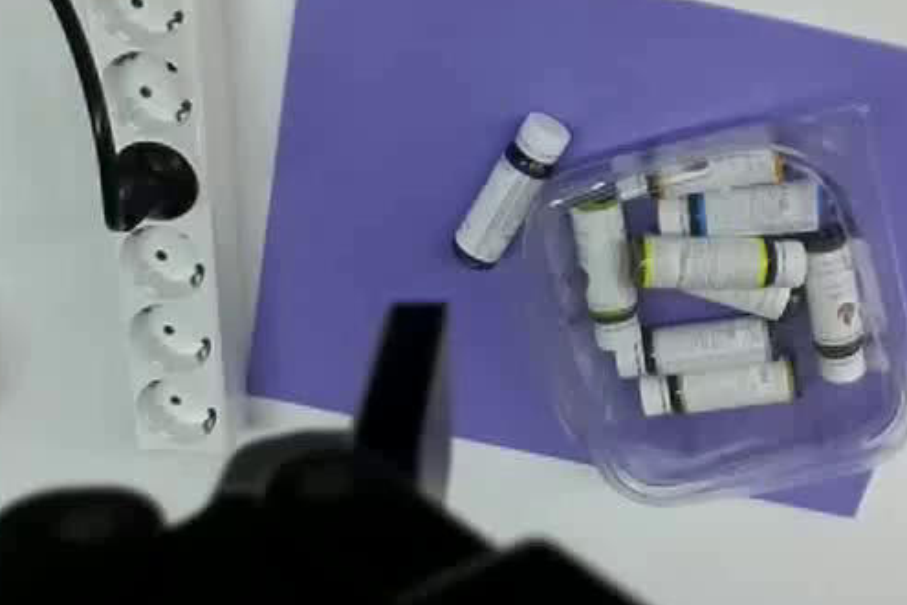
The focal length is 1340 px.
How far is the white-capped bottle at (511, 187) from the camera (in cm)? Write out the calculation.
Physical size ≈ 8.0 cm
Opposite edges: (468, 263), (552, 117)
Size in the image = sqrt((552 - 468)^2 + (263 - 117)^2) = 168 px
Distance = focal length * physical size / size in the image = 1340 * 8.0 / 168 = 63.8 cm
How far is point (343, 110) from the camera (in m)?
0.625
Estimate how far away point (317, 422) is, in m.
0.709
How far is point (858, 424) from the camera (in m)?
0.671
